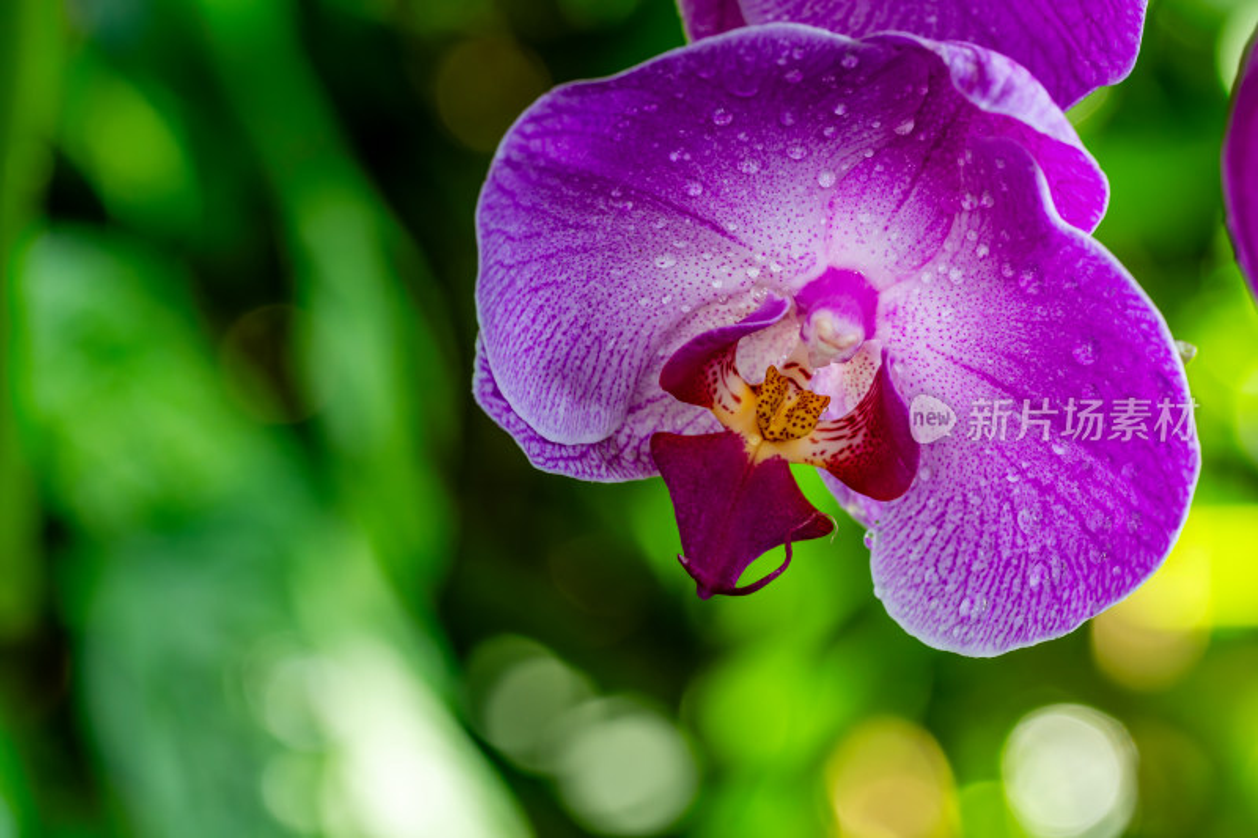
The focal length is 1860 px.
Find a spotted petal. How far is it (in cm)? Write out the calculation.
Location: (1029, 475)
Opposite edges: (1015, 645), (1029, 159)
Size in pixels = sqrt((1029 - 1015)^2 + (645 - 159)^2) = 486 px
Actual size ≈ 5.2 cm
Distance = focal length * actual size / size in pixels = 1860 * 5.2 / 486 = 19.9 cm
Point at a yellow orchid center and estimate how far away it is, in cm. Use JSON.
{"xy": [787, 407], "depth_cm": 20.4}
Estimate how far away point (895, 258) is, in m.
0.203
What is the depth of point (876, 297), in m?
0.205
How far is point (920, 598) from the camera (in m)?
0.212
